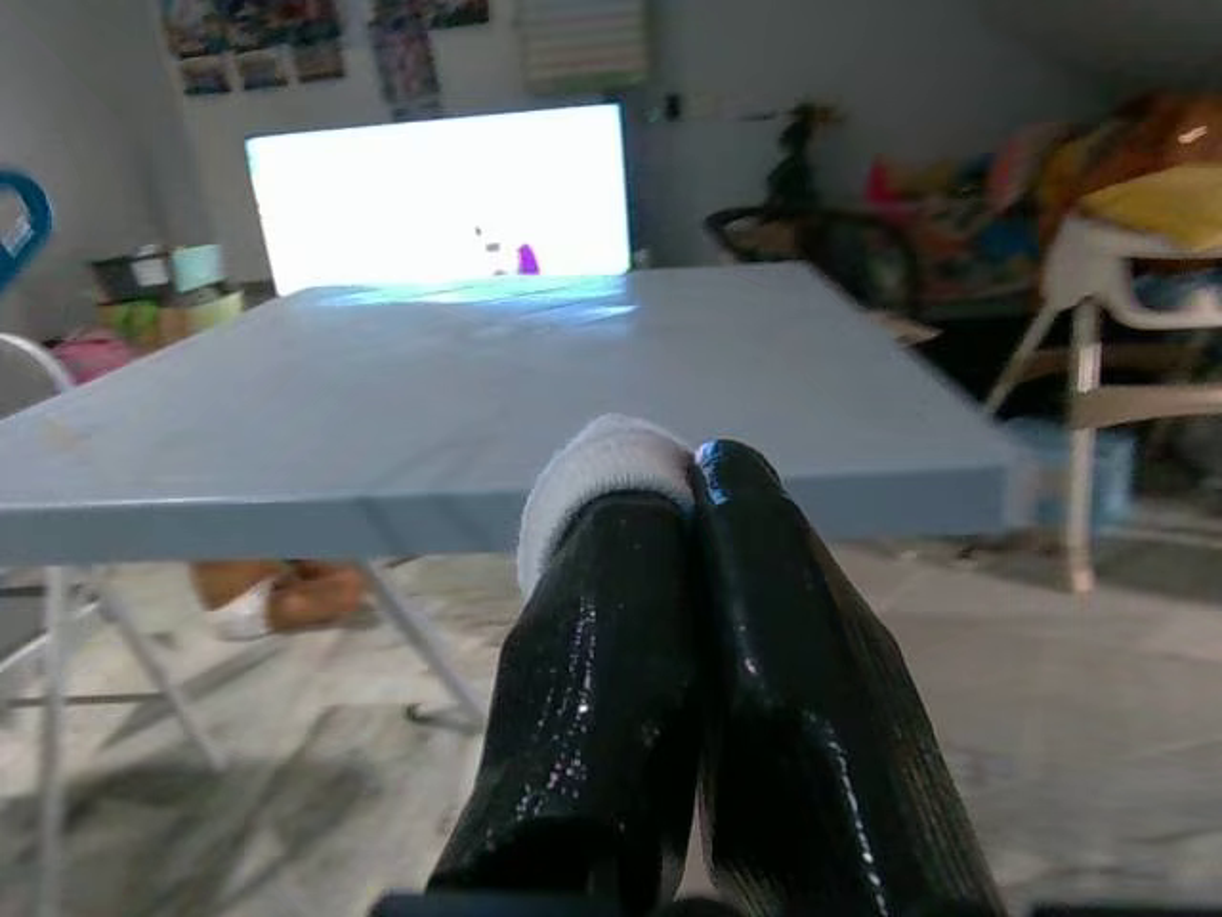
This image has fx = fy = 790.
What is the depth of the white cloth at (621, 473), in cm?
9.4
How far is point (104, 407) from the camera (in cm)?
75.6
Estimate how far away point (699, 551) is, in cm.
7.5
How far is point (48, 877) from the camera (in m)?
0.894
